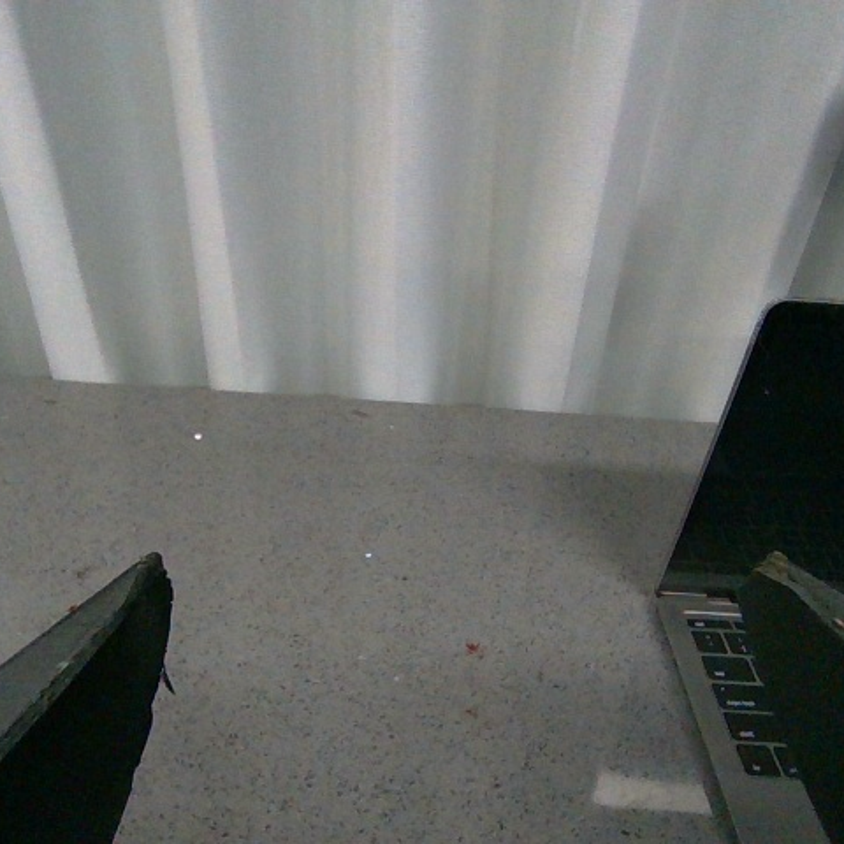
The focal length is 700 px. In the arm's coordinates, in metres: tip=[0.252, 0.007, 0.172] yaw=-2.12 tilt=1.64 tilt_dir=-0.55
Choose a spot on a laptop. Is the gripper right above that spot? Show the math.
Laptop: pixel (816, 510)
Going straight down, the gripper lands: below the image
Error right in the image ≈ 0.237 m
Error up in the image ≈ 0.252 m
Image right, in the arm's axes = (cos(yaw), sin(yaw)) = (cos(-2.12), sin(-2.12)) = (-0.522, -0.853)
Image up, in the arm's axes = (-sin(yaw), cos(yaw)) = (0.853, -0.522)
Move = error right × image right + error up × image up = 0.237 × (-0.522, -0.853) + 0.252 × (0.853, -0.522) = (0.091, -0.334) m
Target = tip + move = (0.252, 0.007) + (0.091, -0.334) = (0.343, -0.327) m
Length of the move = √(0.091² + (-0.334)²) = 0.346 m
Lined up (within 0.02 m)? 0.346 ≥ 0.02, so no
